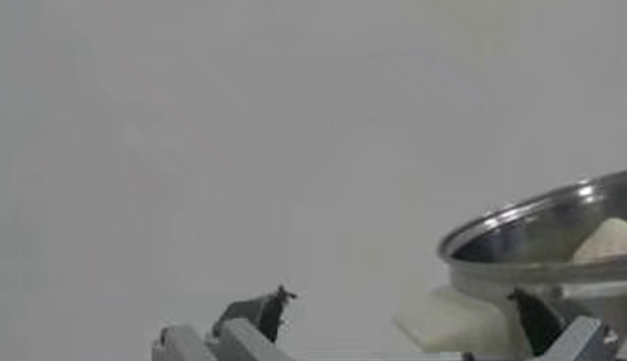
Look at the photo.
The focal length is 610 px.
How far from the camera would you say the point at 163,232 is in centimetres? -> 71 centimeters
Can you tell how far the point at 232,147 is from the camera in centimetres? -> 70 centimeters
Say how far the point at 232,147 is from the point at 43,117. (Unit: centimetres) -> 21 centimeters
